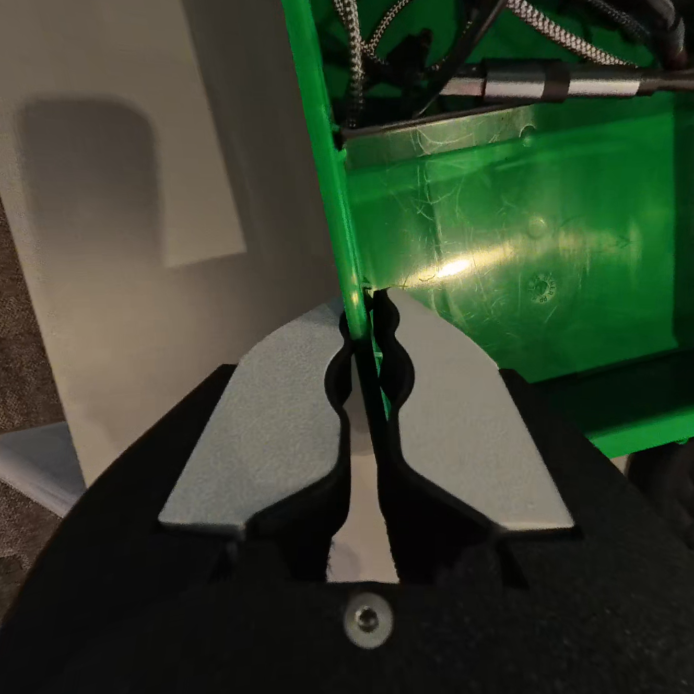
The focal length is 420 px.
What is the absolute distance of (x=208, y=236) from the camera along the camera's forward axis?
0.645 ft

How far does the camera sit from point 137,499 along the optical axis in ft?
0.230

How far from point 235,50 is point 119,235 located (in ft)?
0.312

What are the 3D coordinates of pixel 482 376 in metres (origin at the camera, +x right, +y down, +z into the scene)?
(0.031, 0.006, 0.092)

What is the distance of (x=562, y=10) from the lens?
17.0 cm

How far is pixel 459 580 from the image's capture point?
5.7 cm

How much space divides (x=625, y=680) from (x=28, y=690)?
0.214 ft

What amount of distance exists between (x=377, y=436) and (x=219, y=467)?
6.3cm

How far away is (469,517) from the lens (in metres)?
0.065

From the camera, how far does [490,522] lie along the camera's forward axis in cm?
6.4

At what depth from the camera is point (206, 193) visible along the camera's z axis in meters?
0.192

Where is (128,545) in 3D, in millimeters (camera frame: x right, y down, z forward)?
(-31, 28, 64)

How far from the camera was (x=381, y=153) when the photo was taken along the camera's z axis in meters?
0.183

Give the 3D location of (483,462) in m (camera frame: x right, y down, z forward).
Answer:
(0.024, 0.020, 0.073)

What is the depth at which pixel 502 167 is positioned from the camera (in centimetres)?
19.1
